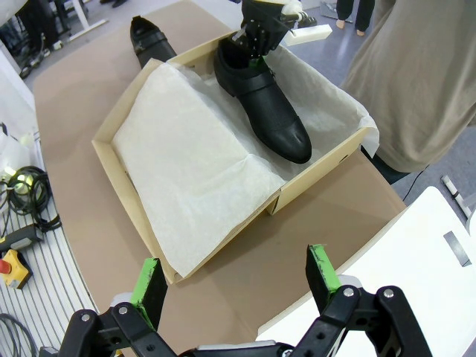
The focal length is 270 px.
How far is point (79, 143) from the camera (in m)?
0.54
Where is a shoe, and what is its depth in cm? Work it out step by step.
Position in the image: (275, 122)
Endpoints: (247, 113), (280, 89)
Span in the image = sqrt((280 - 247)^2 + (113 - 89)^2) = 41 px
Real span ≈ 7.0 cm
Depth = focal length * real span / span in the image = 270 * 7.0 / 41 = 46.1 cm
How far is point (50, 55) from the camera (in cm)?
212.2
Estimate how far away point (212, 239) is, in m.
0.37
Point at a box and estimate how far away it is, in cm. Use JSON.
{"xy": [198, 59], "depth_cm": 50.0}
